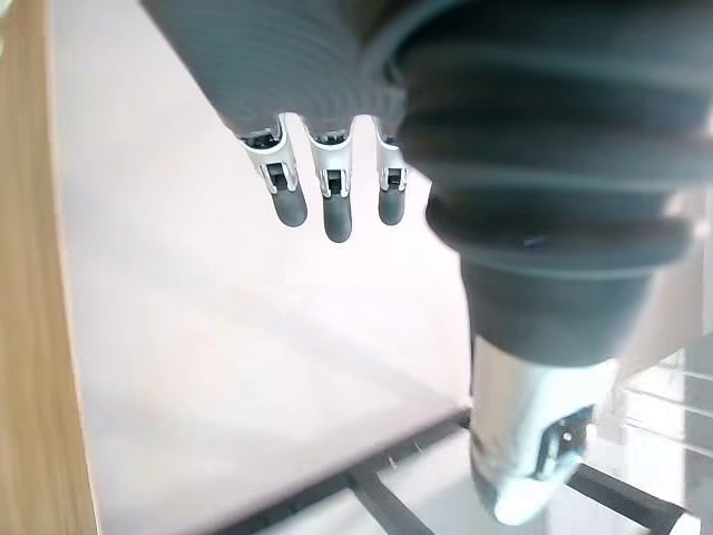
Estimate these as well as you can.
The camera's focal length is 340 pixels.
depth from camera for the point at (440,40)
1.6 in
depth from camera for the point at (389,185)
5.8 in
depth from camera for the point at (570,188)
2.0 in
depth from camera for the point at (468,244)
2.4 in
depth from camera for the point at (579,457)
2.7 in
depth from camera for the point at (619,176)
1.8 in
